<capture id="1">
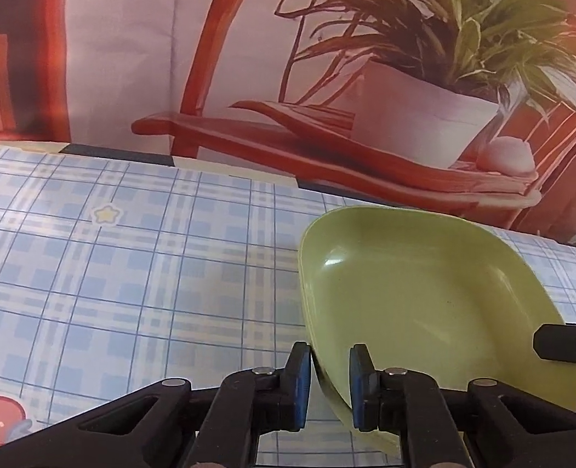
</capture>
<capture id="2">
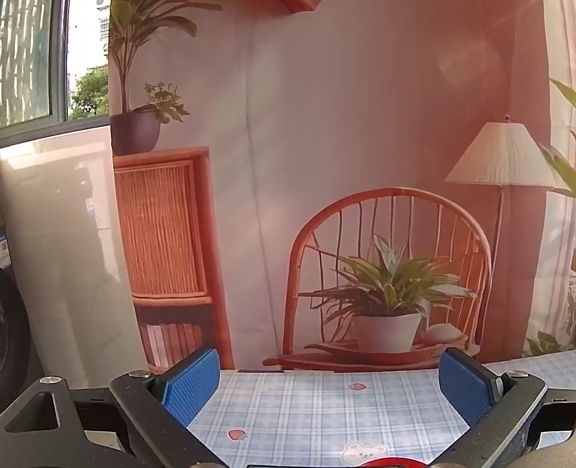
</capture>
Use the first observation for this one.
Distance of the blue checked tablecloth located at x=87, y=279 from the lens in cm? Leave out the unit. 19.5
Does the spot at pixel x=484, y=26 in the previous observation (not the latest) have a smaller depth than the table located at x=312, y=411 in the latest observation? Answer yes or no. yes
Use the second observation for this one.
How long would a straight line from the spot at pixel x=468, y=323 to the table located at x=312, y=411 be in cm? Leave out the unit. 39.5
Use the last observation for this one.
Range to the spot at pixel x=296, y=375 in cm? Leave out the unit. 71.0
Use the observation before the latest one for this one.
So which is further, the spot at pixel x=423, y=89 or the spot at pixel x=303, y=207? spot at pixel x=423, y=89
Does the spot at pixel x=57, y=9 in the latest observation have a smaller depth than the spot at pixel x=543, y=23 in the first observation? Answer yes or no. no
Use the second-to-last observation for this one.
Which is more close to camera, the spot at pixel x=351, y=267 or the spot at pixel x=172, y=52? spot at pixel x=351, y=267
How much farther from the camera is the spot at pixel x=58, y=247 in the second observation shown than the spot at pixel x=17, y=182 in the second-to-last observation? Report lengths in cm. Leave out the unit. 96.8
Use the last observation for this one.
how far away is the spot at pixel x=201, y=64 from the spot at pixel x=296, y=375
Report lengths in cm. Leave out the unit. 58.3
